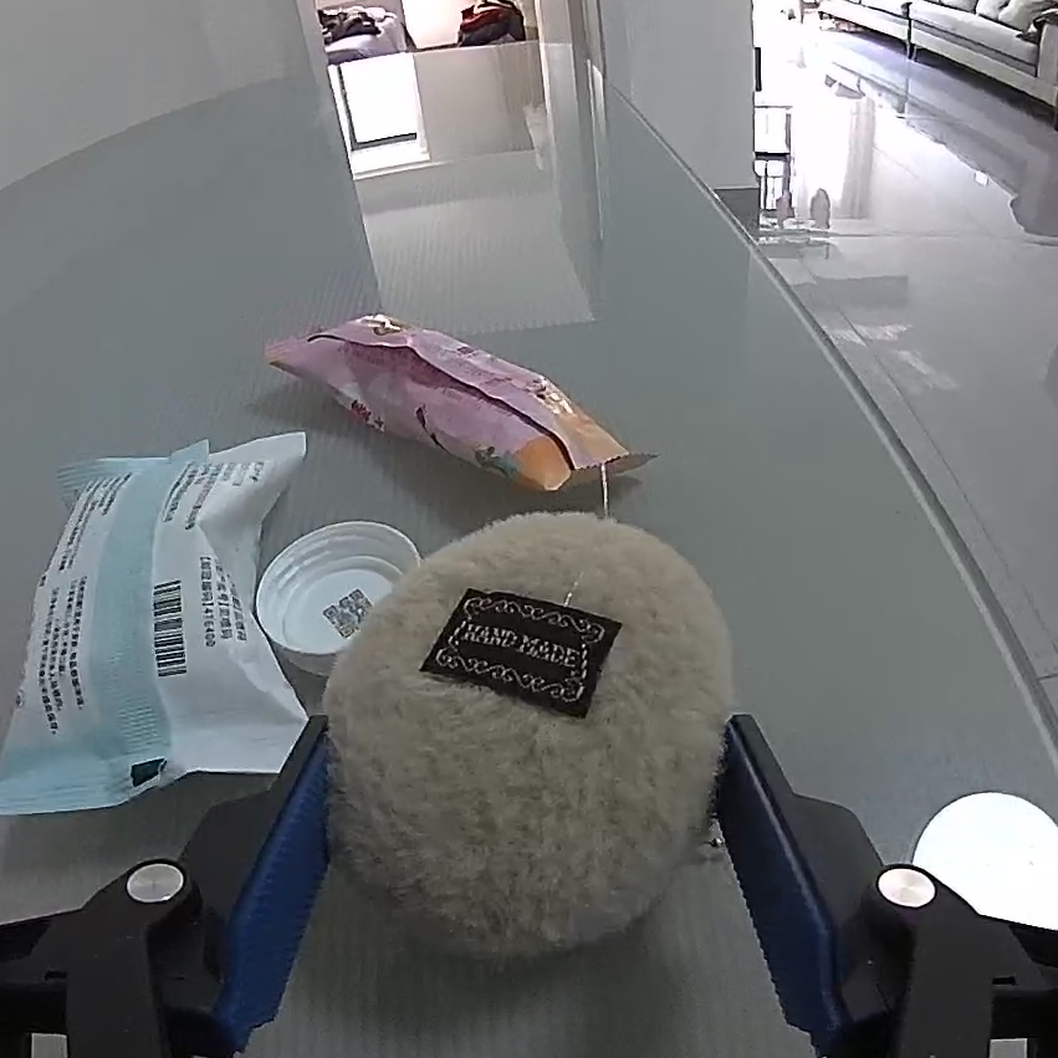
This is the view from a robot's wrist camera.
Can I get the width of the fuzzy beige puff at column 514, row 826 in cm?
=> Width-wise, the fuzzy beige puff at column 514, row 826 comes in at 5.5 cm.
Camera-wise, the fuzzy beige puff at column 514, row 826 or the white lid at column 313, row 594, which is closer?
=> In the comparison between the fuzzy beige puff at column 514, row 826 and the white lid at column 313, row 594, the closer to the camera is the fuzzy beige puff.
